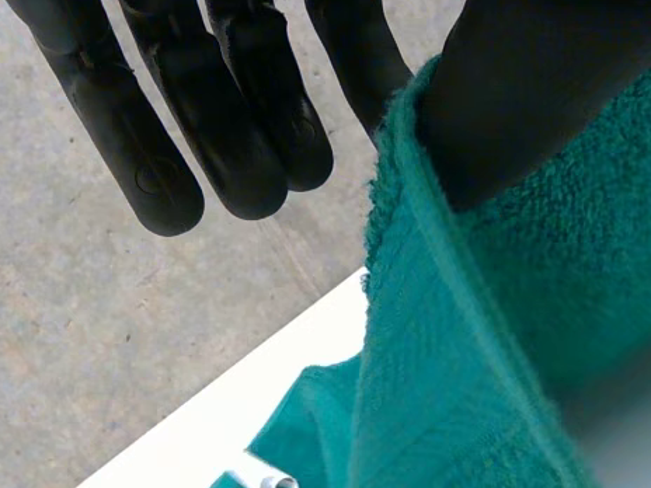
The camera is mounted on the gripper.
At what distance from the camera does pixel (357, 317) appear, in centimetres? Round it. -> 56 centimetres
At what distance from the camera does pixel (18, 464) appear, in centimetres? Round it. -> 58 centimetres
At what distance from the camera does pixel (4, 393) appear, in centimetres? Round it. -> 57 centimetres
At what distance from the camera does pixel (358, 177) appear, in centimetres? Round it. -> 73 centimetres
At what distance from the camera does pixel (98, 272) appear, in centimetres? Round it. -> 61 centimetres
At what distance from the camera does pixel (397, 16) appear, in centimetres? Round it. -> 75 centimetres
